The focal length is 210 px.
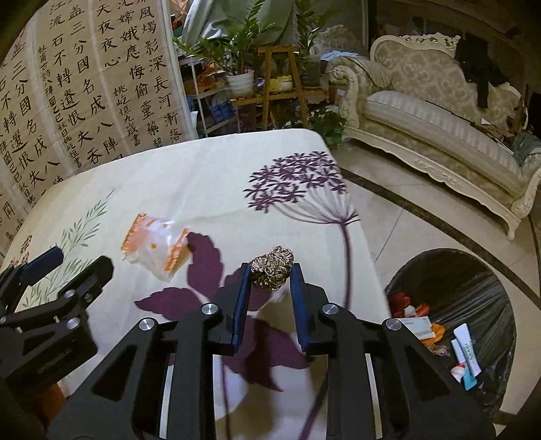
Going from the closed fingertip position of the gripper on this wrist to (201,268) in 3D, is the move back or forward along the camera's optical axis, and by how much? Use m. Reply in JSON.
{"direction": "forward", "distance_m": 0.028}

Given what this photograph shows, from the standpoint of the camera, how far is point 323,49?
206.7 cm

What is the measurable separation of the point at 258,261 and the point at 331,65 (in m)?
1.582

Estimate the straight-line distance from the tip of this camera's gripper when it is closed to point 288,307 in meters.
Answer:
0.025

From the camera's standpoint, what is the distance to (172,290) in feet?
0.472

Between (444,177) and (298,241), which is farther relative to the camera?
(444,177)

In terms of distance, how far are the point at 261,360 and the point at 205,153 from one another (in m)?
0.273

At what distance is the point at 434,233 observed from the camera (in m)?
0.877

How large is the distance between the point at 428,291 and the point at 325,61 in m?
1.945

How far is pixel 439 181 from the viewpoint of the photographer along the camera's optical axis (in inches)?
41.63

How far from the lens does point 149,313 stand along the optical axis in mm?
130

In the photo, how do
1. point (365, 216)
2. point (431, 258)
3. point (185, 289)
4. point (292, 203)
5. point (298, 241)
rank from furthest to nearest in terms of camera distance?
point (365, 216) → point (431, 258) → point (292, 203) → point (298, 241) → point (185, 289)

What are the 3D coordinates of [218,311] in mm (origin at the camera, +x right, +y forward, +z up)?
(-21, 76, -37)

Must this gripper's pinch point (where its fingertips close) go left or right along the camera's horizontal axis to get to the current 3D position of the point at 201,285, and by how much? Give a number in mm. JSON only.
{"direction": "left", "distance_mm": 54}

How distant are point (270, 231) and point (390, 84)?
1.934 metres

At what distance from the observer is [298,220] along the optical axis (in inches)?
7.17

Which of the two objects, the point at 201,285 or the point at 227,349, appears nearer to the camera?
the point at 227,349

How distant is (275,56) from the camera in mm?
852

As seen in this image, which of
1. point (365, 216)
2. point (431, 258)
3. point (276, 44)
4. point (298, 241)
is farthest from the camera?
point (276, 44)

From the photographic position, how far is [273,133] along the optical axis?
31.1cm

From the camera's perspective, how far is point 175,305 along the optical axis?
0.135m

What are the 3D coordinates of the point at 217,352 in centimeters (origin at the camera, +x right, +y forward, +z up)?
(-2.0, 6.5, -5.0)

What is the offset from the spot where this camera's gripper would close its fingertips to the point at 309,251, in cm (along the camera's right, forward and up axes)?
(2.9, 3.0, 1.1)

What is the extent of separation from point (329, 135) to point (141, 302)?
1.305 meters

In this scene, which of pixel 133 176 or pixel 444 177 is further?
pixel 444 177

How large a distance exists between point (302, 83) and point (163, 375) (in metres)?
1.278

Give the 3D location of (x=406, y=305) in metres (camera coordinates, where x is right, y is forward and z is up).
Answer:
(0.170, 0.206, -0.109)
